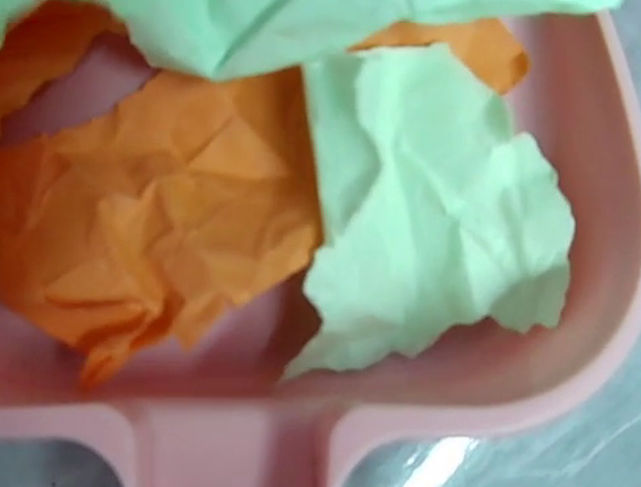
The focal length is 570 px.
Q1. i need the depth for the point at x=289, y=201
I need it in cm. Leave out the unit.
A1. 8.5

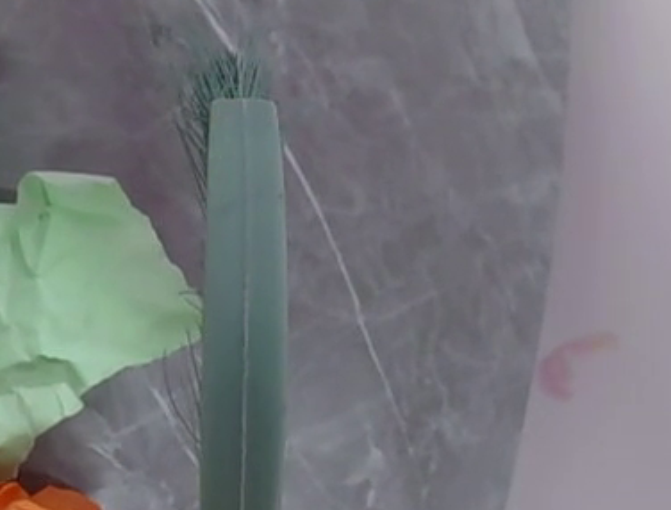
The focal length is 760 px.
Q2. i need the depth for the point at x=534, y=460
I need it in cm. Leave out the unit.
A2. 46.2

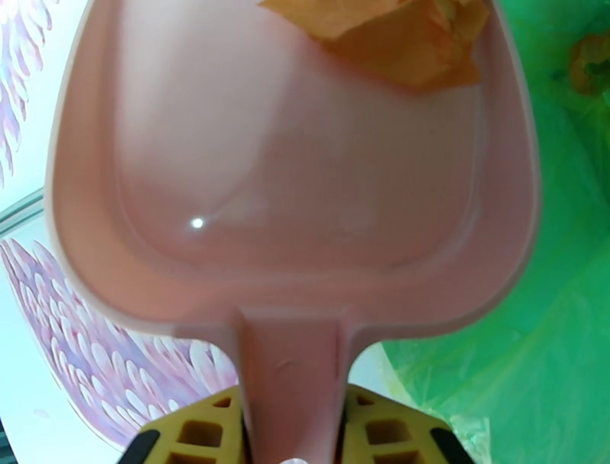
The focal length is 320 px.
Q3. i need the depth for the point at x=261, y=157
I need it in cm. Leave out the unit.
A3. 9.3

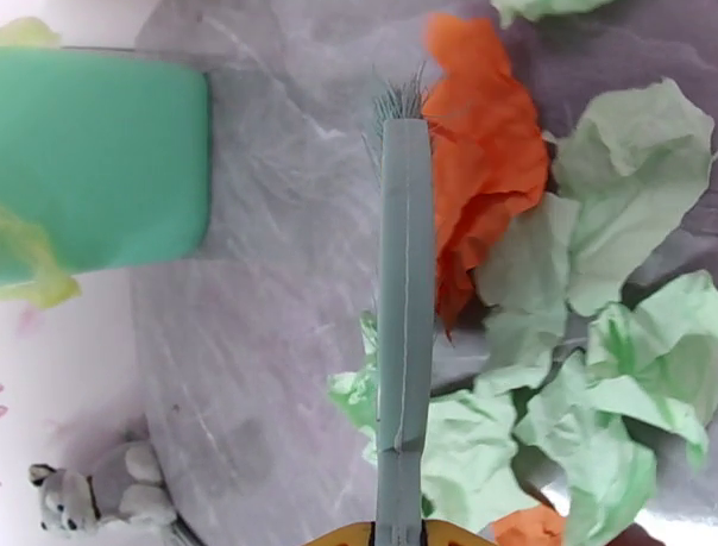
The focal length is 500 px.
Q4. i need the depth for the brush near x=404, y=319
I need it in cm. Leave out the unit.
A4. 8.3

